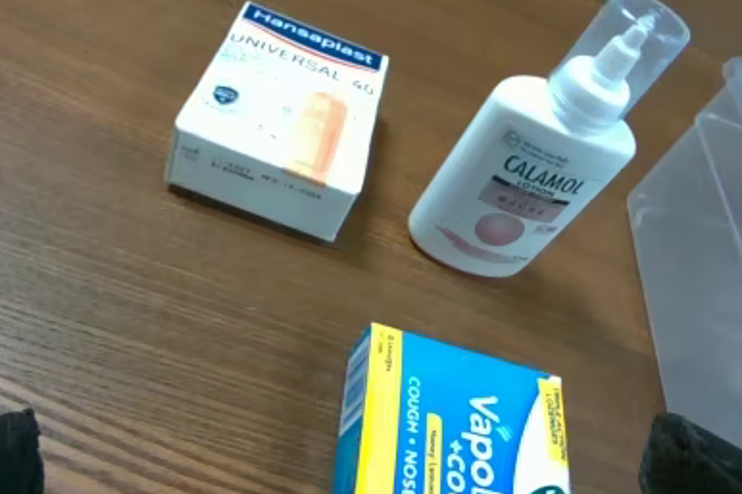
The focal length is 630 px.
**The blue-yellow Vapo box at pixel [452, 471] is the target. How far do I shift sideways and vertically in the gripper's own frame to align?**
3.6 centimetres right and 9.0 centimetres down

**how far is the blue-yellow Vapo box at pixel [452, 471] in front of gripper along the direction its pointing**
7.6 centimetres

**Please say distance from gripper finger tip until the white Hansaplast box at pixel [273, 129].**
18.5 centimetres

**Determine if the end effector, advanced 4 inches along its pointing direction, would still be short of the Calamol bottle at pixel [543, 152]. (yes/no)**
yes

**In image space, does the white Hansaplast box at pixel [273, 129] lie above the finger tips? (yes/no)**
yes

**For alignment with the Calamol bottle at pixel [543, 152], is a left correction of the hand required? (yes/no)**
no

